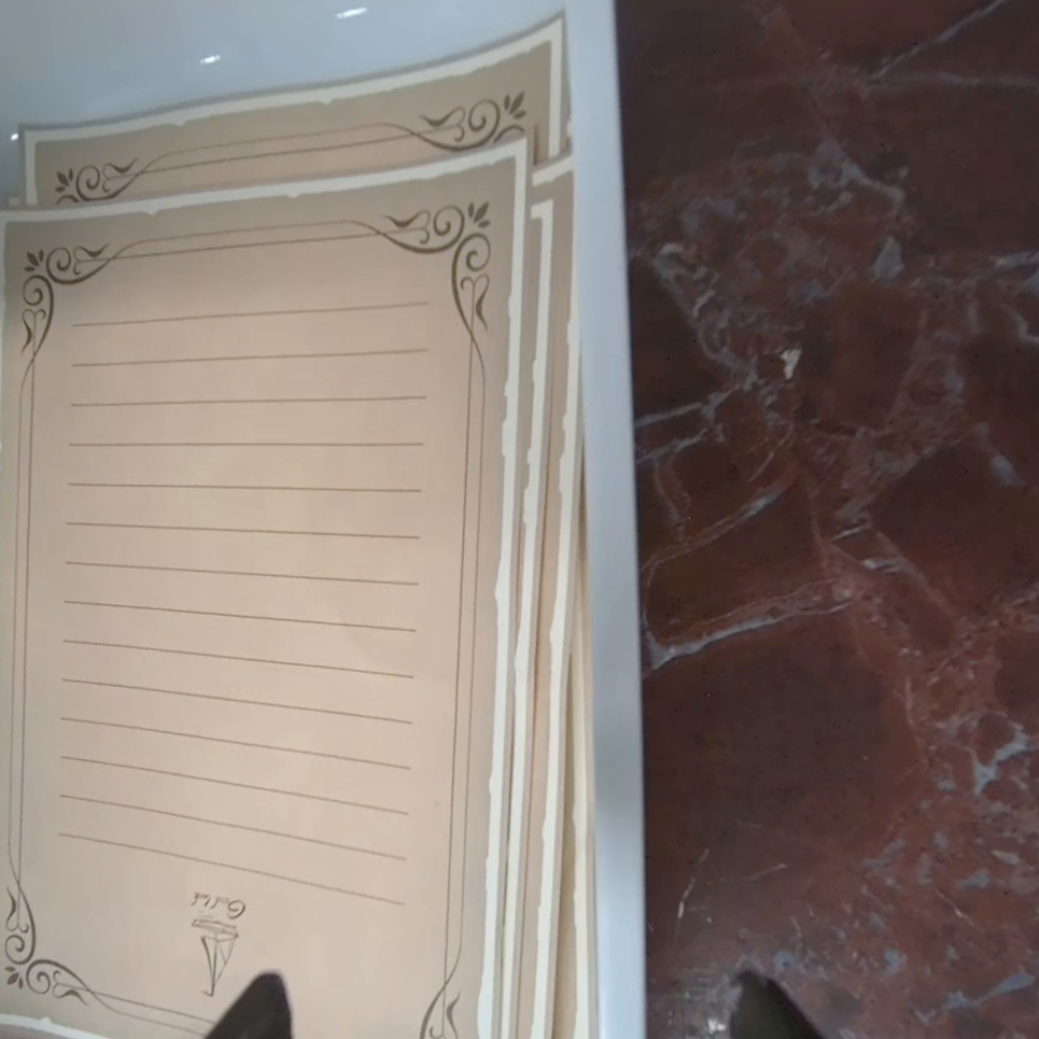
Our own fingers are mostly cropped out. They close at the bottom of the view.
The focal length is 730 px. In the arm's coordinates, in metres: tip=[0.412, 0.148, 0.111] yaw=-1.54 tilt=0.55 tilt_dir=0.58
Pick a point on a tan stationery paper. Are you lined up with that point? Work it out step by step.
Tan stationery paper: at (261, 391)
Going straight down, the gripper lands at: (628, 800)
Offset right in the picture ~ -0.108 m
Offset up in the picture ~ 0.106 m
Picture right, in the arm's axes = (cos(yaw), sin(yaw)) = (cos(-1.54), sin(-1.54)) = (0.031, -1.000)
Picture up, in the arm's axes = (-sin(yaw), cos(yaw)) = (1.000, 0.031)
Move = offset right * picture right + offset up * picture up = -0.108 * (0.031, -1.000) + 0.106 * (1.000, 0.031) = (0.103, 0.111) m
Goal = tip + move = (0.412, 0.148) + (0.103, 0.111) = (0.515, 0.259) m
Length of the move = sqrt(0.103**2 + 0.111**2) = 0.151 m
Lined up (within 0.02 m)? 0.151 >= 0.02, so no
